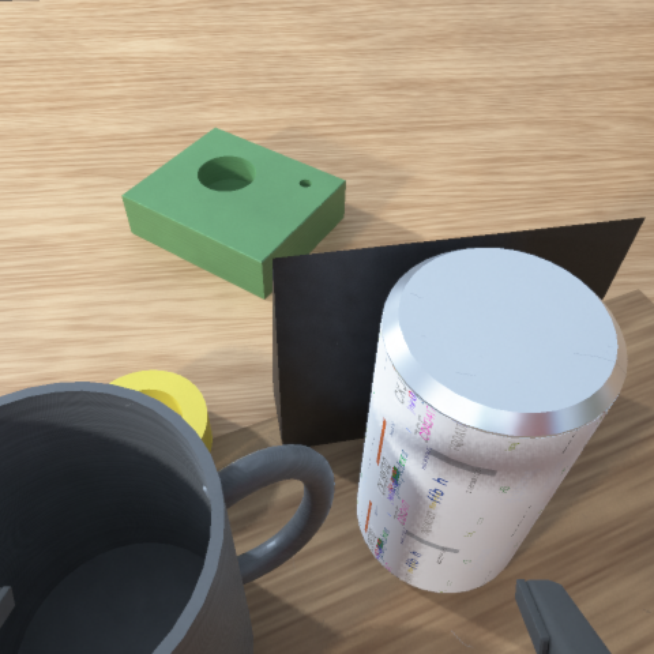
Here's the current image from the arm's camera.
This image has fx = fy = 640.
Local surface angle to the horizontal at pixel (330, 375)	90 deg
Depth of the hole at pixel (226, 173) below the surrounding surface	17 millimeters
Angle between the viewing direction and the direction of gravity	40 deg
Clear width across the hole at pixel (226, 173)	33 millimeters
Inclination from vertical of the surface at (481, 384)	90 deg
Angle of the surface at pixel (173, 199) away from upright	90 deg
